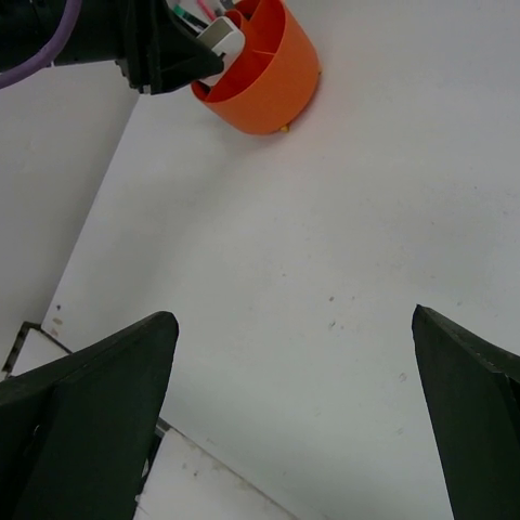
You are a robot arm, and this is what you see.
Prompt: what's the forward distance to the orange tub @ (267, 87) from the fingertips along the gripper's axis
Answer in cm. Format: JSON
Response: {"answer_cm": 37.2}

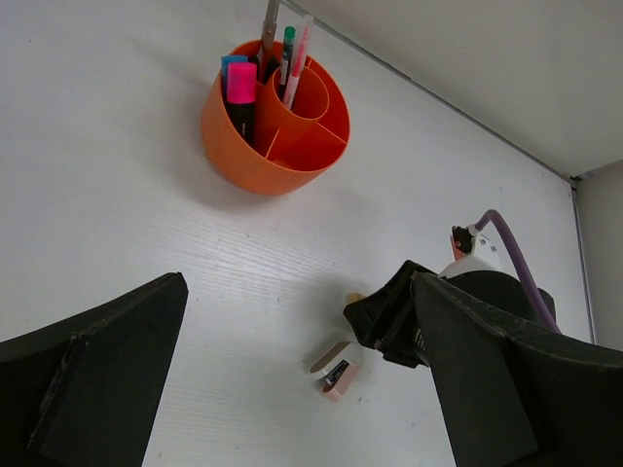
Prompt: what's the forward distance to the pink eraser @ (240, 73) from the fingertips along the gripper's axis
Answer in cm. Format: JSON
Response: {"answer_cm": 23.8}

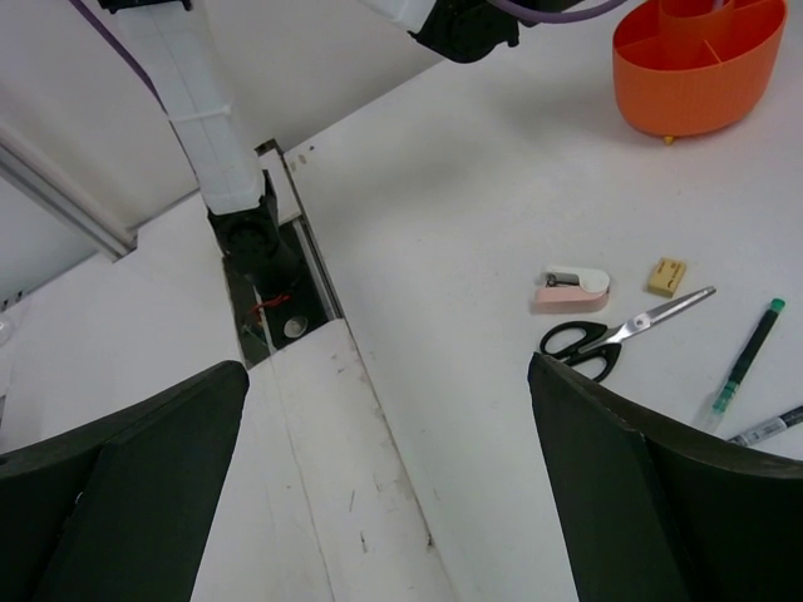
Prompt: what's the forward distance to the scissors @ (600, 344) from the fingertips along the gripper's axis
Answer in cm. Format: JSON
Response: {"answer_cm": 16.9}

